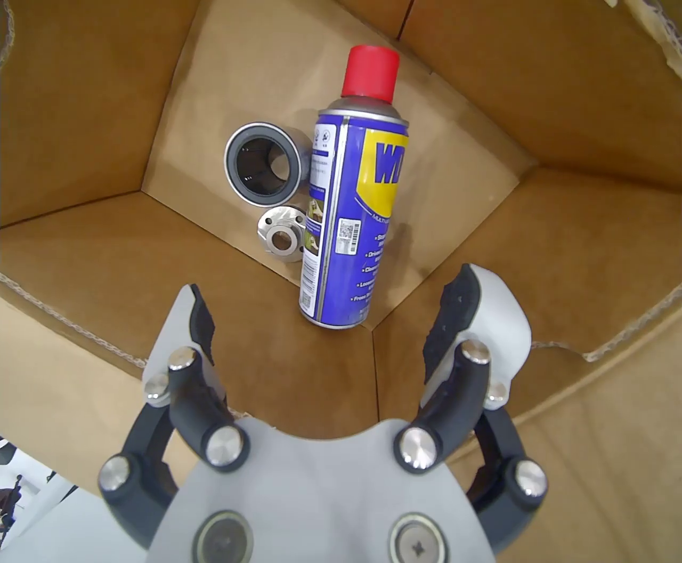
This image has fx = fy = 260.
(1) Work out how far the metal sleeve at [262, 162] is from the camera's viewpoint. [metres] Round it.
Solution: ~0.20 metres
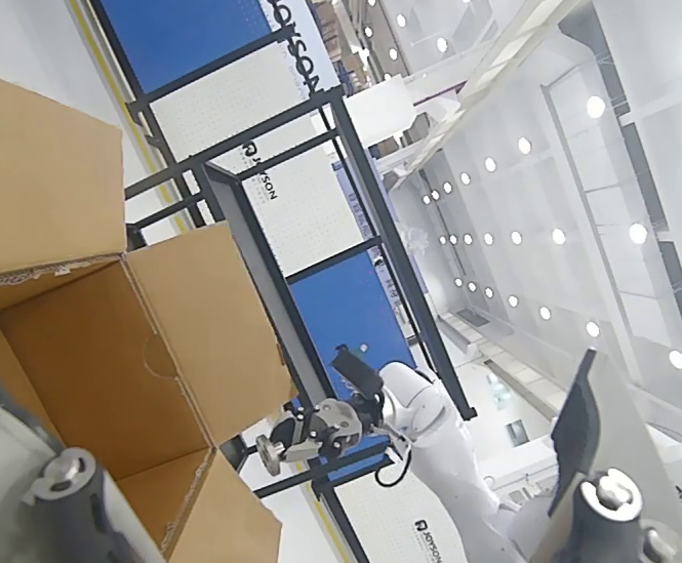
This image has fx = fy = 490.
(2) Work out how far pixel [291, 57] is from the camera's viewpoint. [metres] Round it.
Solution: ~3.34 metres
